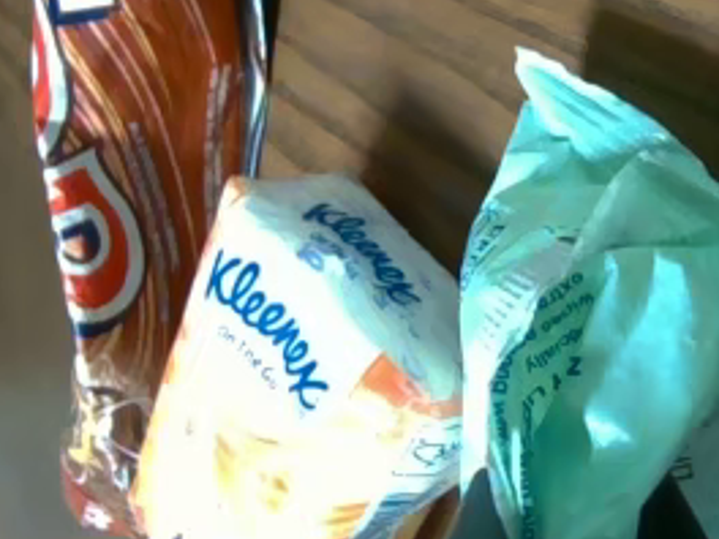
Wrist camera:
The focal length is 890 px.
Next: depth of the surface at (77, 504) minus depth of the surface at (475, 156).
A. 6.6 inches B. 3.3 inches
B. 3.3 inches
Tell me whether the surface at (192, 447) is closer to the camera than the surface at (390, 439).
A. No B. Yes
A. No
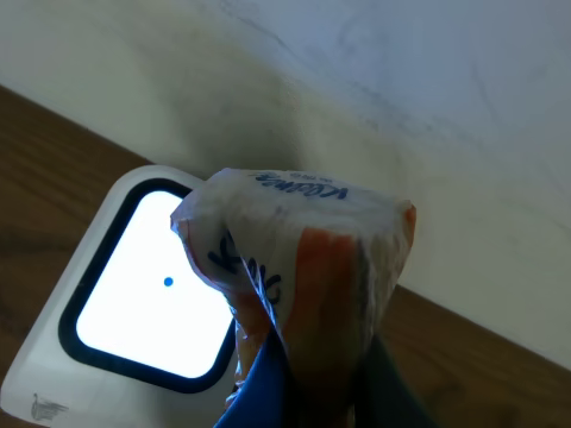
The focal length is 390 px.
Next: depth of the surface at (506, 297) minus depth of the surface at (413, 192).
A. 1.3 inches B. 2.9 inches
B. 2.9 inches
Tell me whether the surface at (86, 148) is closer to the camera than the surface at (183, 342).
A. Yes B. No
B. No
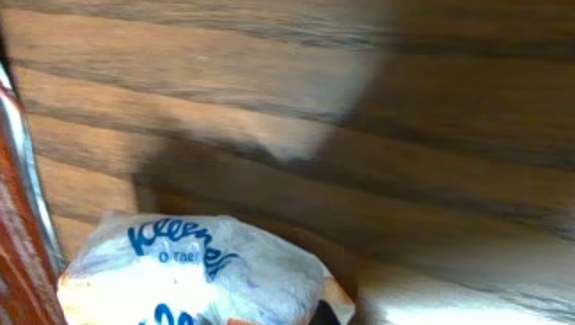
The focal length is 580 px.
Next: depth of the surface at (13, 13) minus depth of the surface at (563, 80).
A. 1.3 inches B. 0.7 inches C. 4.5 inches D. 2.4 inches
A. 1.3 inches
